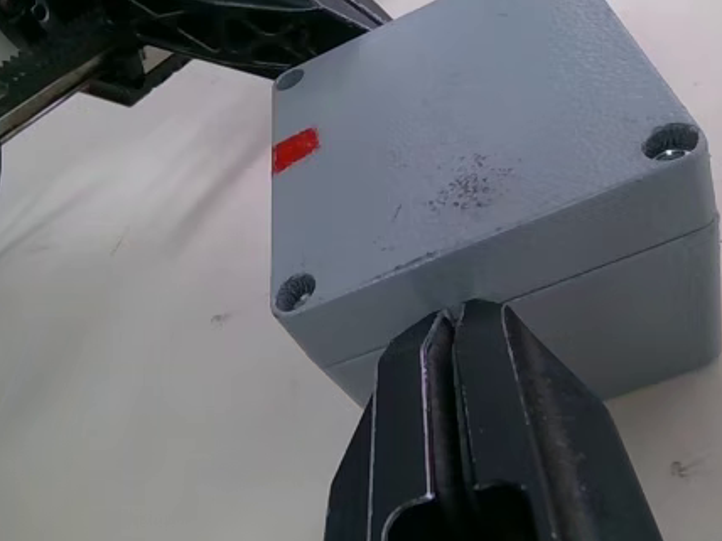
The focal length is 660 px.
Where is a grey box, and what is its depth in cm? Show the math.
Pixel: (490, 147)
Opposite edges: (274, 179), (710, 170)
Apparent size = √((710 − 274)² + (179 − 170)²) = 436 px
True size ≈ 7.4 cm
Distance from the camera = focal length × true size ÷ apparent size = 660 × 7.4 ÷ 436 = 11.2 cm
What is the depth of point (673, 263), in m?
0.102
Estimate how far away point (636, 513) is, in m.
0.062
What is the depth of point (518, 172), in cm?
9.9
